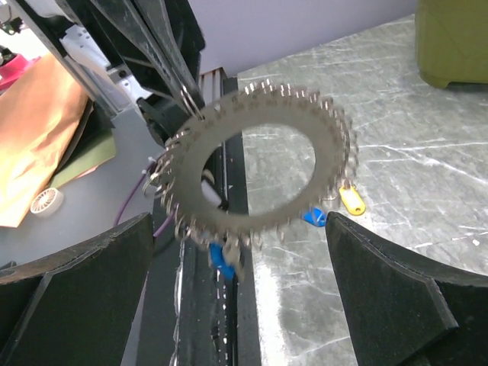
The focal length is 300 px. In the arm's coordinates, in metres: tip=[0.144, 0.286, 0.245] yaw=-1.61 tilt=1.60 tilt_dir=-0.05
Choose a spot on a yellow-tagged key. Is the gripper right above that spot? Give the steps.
Yellow-tagged key: at (351, 198)
Where the gripper would land: (313, 338)
Offset right in the picture ≈ 0.075 m
Offset up in the picture ≈ 0.166 m
Picture right, in the arm's axes = (cos(yaw), sin(yaw)) = (cos(-1.61), sin(-1.61)) = (-0.039, -0.999)
Picture up, in the arm's axes = (-sin(yaw), cos(yaw)) = (0.999, -0.039)
Move = offset right × picture right + offset up × picture up = 0.075 × (-0.039, -0.999) + 0.166 × (0.999, -0.039) = (0.163, -0.081) m
New position = tip + move = (0.144, 0.286) + (0.163, -0.081) = (0.307, 0.205) m
Distance to move = √(0.163² + (-0.081)²) = 0.182 m
Lined up (within 0.02 m)? 0.182 ≥ 0.02, so no
